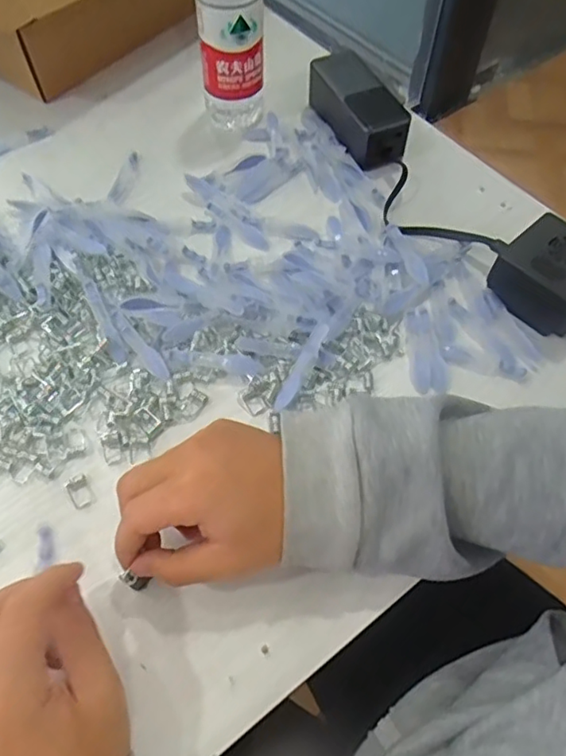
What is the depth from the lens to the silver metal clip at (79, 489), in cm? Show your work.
Edge pixels: (73, 476), (87, 507)
Actual size across the line of sight ≈ 2.4 cm
Apparent size = √((87 - 73)² + (507 - 476)²) = 34 px
Focal length ≈ 580 px
Distance from the camera = focal length · actual size / apparent size = 580 · 2.4 / 34 = 40.9 cm
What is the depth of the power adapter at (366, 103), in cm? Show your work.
Edge pixels: (315, 58), (399, 160)
Actual size across the line of sight ≈ 13.6 cm
Apparent size = √((399 - 315)² + (160 - 58)²) = 132 px
Distance from the camera = focal length · actual size / apparent size = 580 · 13.6 / 132 = 59.8 cm
